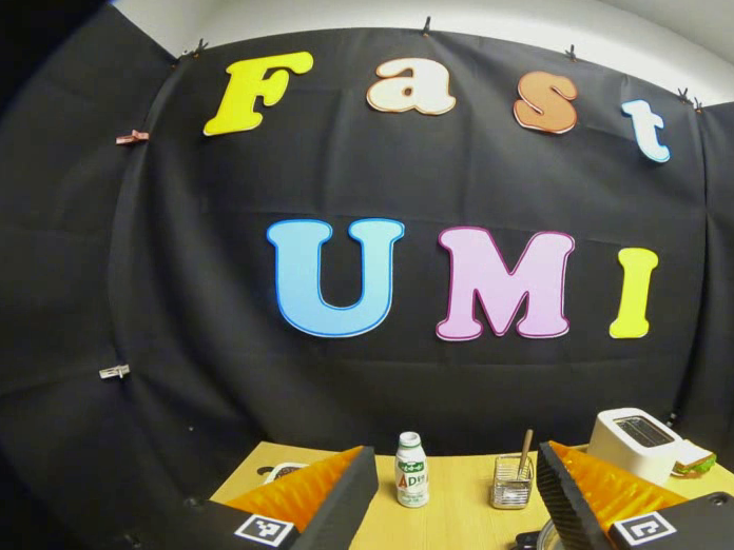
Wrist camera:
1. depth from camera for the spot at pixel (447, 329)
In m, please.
About 0.806 m
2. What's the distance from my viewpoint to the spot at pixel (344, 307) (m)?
About 0.826 m
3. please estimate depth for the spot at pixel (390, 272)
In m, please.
About 0.813 m
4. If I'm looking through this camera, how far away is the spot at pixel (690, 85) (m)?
About 0.752 m
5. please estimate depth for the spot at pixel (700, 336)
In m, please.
About 0.719 m
